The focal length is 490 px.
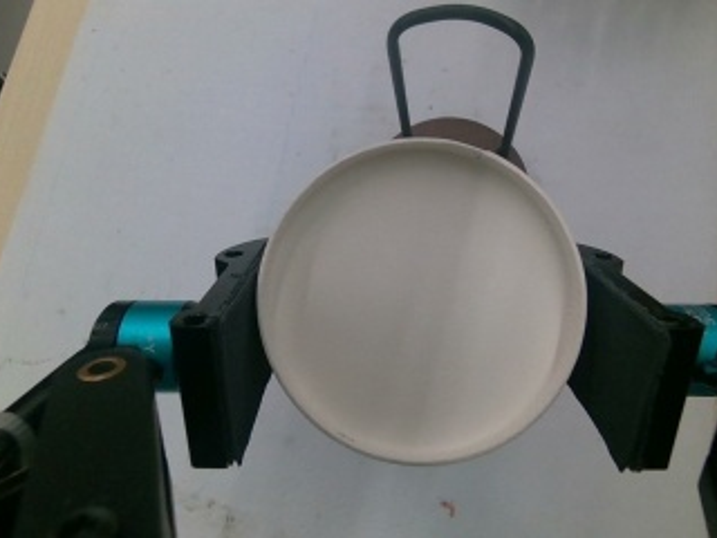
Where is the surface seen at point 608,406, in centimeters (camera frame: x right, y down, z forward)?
(4.3, 2.4, 8.3)

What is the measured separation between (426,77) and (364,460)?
27.0 cm

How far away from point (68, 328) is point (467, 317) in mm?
357

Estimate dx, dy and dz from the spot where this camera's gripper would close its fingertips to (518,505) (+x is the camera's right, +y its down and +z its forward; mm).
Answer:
(84, 134, 174)

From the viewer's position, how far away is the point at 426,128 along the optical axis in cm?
33.3

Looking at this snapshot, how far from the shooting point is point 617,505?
28.0 centimetres

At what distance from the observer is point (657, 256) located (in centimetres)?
30.6

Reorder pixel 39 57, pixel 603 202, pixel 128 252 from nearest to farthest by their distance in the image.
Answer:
1. pixel 603 202
2. pixel 128 252
3. pixel 39 57

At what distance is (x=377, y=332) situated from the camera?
82 mm

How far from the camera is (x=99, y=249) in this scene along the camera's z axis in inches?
14.32

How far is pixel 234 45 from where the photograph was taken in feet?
1.264

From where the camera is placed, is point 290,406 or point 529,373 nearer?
point 529,373

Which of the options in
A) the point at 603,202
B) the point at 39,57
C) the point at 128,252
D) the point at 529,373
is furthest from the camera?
the point at 39,57

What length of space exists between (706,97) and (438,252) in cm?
34.8

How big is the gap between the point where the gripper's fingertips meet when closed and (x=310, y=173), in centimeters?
25.5

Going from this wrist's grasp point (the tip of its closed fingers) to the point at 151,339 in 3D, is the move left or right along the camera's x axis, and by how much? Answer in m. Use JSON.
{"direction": "left", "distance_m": 0.046}

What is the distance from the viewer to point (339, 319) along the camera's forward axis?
0.083m

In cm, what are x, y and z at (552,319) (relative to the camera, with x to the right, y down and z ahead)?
(3.2, 0.8, 8.0)

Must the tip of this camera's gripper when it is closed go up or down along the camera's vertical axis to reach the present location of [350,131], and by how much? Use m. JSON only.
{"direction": "up", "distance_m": 0.108}

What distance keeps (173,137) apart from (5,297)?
17.2 cm

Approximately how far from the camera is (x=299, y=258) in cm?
8.4

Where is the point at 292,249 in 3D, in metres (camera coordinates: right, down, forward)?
(-0.011, -0.003, 0.084)

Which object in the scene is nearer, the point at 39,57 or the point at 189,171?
the point at 189,171

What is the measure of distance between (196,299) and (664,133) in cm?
34.1

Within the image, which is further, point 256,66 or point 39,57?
point 39,57

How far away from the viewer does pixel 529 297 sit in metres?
0.080

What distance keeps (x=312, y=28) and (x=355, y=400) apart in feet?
1.198
